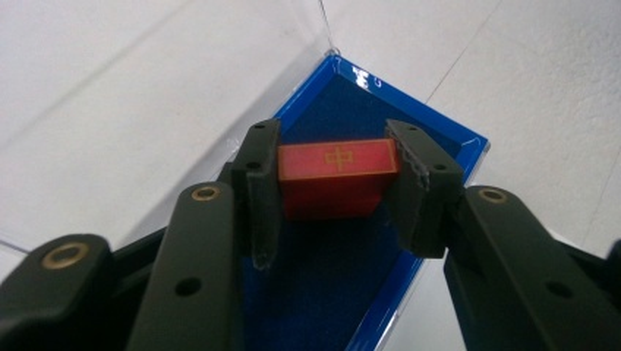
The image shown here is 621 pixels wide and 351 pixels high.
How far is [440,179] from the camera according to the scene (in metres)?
0.080

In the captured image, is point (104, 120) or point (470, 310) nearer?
point (470, 310)

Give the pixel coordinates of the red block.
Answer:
(337, 176)

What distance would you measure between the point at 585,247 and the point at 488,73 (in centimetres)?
9.7

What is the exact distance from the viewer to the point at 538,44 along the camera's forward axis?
18.5 cm

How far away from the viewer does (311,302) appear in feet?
0.362

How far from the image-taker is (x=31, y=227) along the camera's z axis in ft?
0.429

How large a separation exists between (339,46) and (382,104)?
0.174 ft

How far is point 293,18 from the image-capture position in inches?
7.22

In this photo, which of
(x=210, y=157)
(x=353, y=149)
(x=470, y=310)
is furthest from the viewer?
(x=210, y=157)

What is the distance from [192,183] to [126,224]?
3.1 centimetres

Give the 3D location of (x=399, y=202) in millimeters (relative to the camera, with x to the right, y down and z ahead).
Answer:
(27, 8, 97)

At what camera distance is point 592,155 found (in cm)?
15.6

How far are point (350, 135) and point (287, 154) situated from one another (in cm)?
4.8

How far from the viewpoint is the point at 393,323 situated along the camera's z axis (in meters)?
0.118

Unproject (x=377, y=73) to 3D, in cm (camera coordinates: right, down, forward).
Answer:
(3.5, -5.5, 17.0)

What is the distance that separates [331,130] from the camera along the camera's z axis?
0.455 feet

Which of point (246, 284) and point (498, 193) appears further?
point (246, 284)
